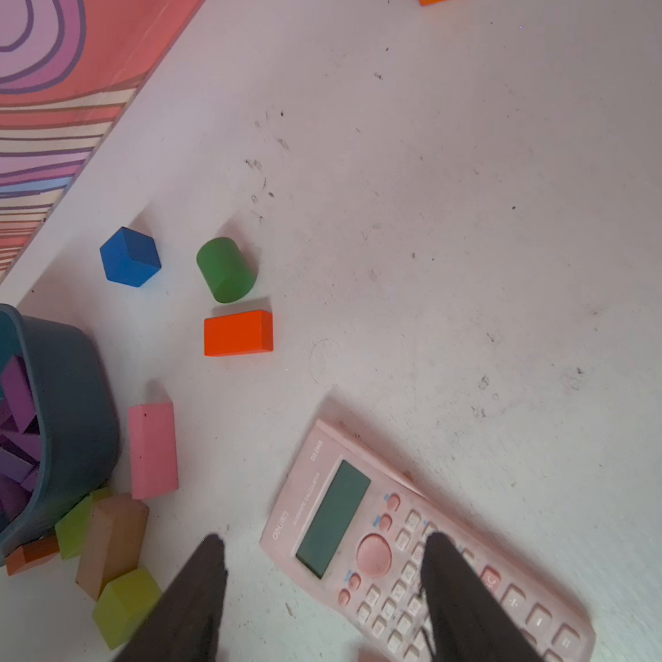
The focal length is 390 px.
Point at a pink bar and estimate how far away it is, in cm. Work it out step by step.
Pixel: (151, 450)
Opposite edges: (130, 450), (176, 448)
Size in pixels = √((176 − 130)² + (450 − 448)²) = 46 px
Physical size ≈ 3.2 cm
Distance = focal length × physical size ÷ size in pixels = 390 × 3.2 ÷ 46 = 27.1 cm
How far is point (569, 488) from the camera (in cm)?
18.2
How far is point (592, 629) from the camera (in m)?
0.167
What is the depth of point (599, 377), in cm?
18.0
